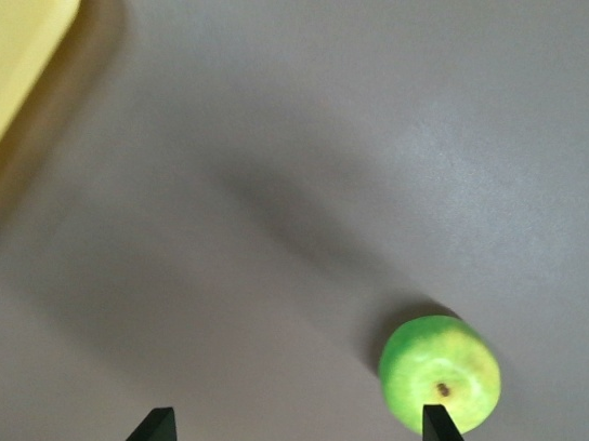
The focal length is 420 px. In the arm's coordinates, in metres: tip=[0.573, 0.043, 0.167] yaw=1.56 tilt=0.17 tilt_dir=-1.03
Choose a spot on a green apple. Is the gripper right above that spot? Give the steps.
Green apple: at (436, 361)
Spot straight below the gripper: (341, 295)
Error right in the image ~ 0.065 m
Error up in the image ~ -0.022 m
Image right, in the arm's axes = (cos(yaw), sin(yaw)) = (cos(1.56), sin(1.56)) = (0.011, 1.000)
Image up, in the arm's axes = (-sin(yaw), cos(yaw)) = (-1.000, 0.011)
Move = error right * image right + error up * image up = 0.065 * (0.011, 1.000) + (-0.022) * (-1.000, 0.011) = (0.023, 0.065) m
New position = tip + move = (0.573, 0.043) + (0.023, 0.065) = (0.596, 0.108) m
Length of the move = sqrt(0.023**2 + 0.065**2) = 0.069 m
Lined up (within 0.02 m)? 0.069 >= 0.02, so no
